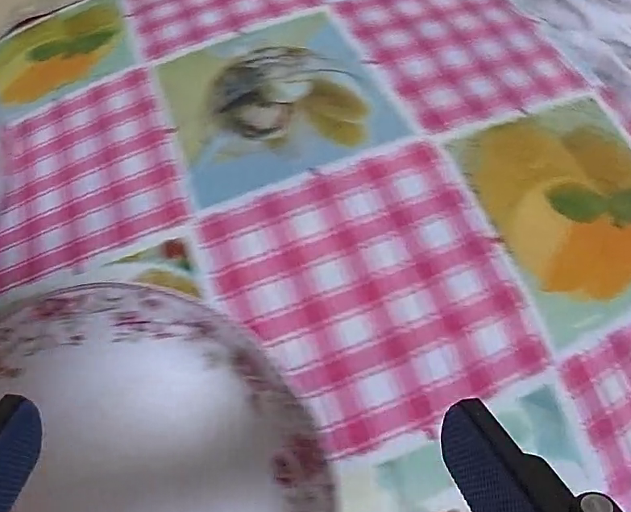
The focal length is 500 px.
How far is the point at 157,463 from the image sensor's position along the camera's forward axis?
173mm

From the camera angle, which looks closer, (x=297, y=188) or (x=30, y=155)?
(x=297, y=188)

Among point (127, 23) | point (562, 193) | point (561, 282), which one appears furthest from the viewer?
point (127, 23)

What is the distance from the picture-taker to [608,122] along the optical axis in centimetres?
24.4

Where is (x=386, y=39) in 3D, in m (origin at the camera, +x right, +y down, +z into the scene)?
(0.046, -0.129, 0.276)

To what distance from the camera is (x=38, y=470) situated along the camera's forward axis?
0.562ft

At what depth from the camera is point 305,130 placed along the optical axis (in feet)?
0.811

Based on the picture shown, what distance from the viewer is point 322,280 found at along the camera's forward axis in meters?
0.211

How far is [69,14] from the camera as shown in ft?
1.033

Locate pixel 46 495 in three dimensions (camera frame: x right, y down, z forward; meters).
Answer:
(-0.108, 0.101, 0.166)

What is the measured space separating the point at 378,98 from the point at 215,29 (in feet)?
0.386

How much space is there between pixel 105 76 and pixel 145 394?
0.202 m

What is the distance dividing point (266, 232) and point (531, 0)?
0.841 feet

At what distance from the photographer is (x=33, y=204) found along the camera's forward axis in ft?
0.781

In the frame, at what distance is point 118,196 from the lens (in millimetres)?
237

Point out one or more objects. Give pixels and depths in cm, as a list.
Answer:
- floral plate [148, 454]: 17.5 cm

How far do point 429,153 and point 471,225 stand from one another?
1.70 inches

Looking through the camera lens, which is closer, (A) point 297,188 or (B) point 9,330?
(B) point 9,330
